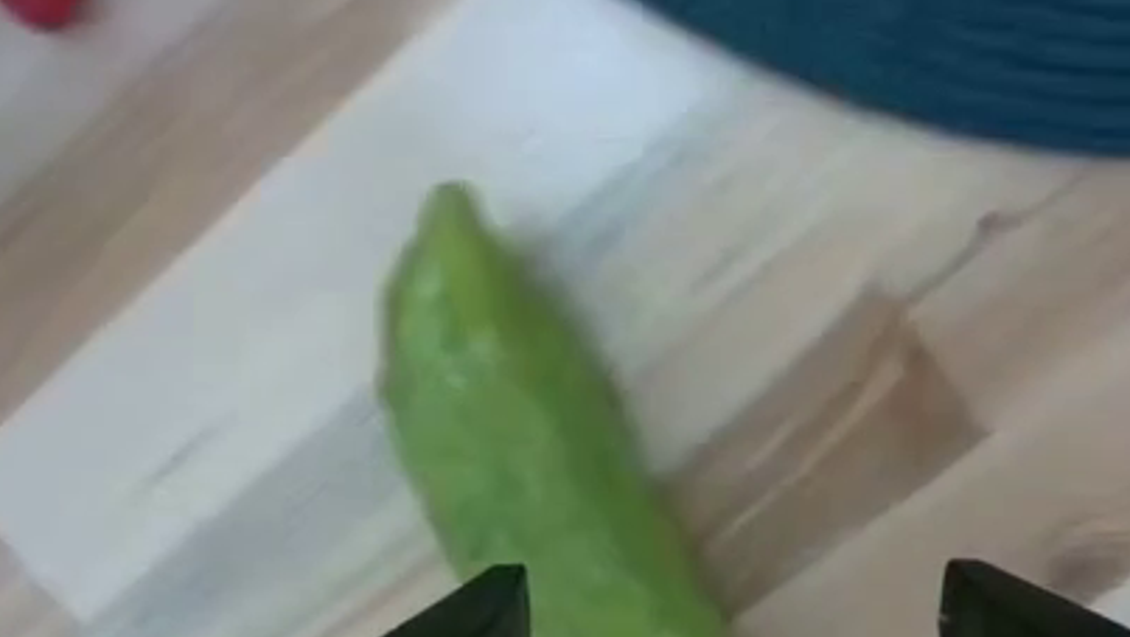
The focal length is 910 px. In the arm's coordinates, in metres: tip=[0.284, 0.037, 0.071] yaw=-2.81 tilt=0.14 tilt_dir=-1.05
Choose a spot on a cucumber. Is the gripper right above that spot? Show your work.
Cucumber: pixel (520, 461)
Going straight down, the gripper lands at: (712, 458)
Error right in the picture ~ -0.033 m
Error up in the picture ~ 0.007 m
Picture right, in the arm's axes = (cos(yaw), sin(yaw)) = (cos(-2.81), sin(-2.81)) = (-0.946, -0.326)
Picture up, in the arm's axes = (-sin(yaw), cos(yaw)) = (0.326, -0.946)
Move = error right * picture right + error up * picture up = -0.033 * (-0.946, -0.326) + 0.007 * (0.326, -0.946) = (0.034, 0.004) m
New position = tip + move = (0.284, 0.037) + (0.034, 0.004) = (0.318, 0.041) m
Length of the move = sqrt(0.034**2 + 0.004**2) = 0.034 m
Lined up (within 0.02 m)? 0.034 >= 0.02, so no
